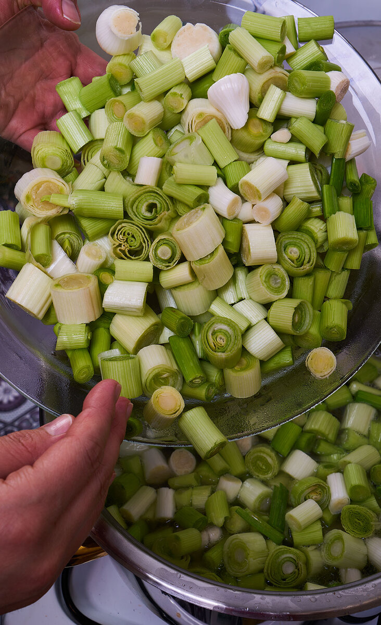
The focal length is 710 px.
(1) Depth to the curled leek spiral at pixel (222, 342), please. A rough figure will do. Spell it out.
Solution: four hundred thirty millimetres
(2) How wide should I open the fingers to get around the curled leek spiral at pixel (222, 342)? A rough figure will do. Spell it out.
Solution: twenty-three millimetres
